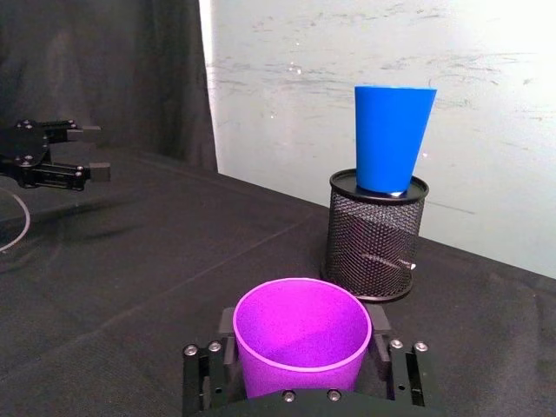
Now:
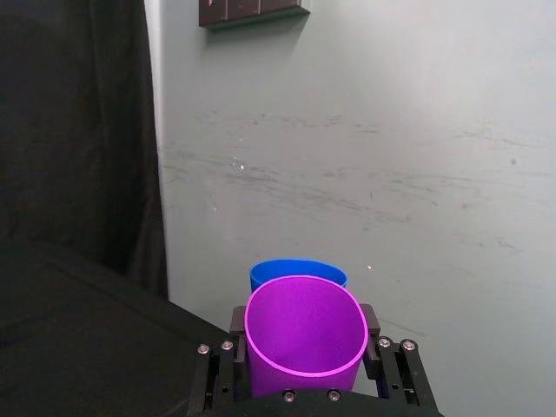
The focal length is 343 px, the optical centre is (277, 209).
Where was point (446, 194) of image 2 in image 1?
[507, 71]
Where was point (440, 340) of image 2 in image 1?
[491, 216]
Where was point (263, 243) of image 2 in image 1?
[320, 144]
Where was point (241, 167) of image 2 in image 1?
[298, 71]
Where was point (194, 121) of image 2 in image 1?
[249, 30]
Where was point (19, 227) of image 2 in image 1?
[105, 134]
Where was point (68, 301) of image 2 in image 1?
[163, 181]
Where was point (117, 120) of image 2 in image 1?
[177, 33]
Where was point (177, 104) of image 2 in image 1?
[231, 15]
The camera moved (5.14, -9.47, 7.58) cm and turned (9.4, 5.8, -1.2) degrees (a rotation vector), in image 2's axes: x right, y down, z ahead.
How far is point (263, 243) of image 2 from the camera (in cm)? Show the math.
Same point in image 1: (320, 144)
Lens distortion: small
Corrected for the turn = (320, 144) rotated by (-9.4, -5.8, 1.2) degrees = (285, 202)
Shift in y = 202 − 243 = -41 px
Pixels from centre = 202 − 209 = -7 px
Depth = (focal length × move down − pixels from centre × move ahead) ÷ shift = (343 × (-9.47) − (-7) × 7.58) ÷ (-41) = (-3248.21 − (-53.06)) ÷ (-41) = -3195.15 ÷ (-41) = 77.9 cm
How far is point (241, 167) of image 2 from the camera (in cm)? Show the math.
Same point in image 1: (298, 71)
Lens distortion: small
Corrected for the turn = (298, 71) rotated by (-9.4, -5.8, 1.2) degrees = (265, 133)
Shift in y = 133 − 167 = -34 px
Pixels from centre = 133 − 209 = -76 px
Depth = (focal length × move down − pixels from centre × move ahead) ÷ shift = (343 × (-9.47) − (-76) × 7.58) ÷ (-34) = (-3248.21 − (-576.08)) ÷ (-34) = -2672.13 ÷ (-34) = 78.6 cm
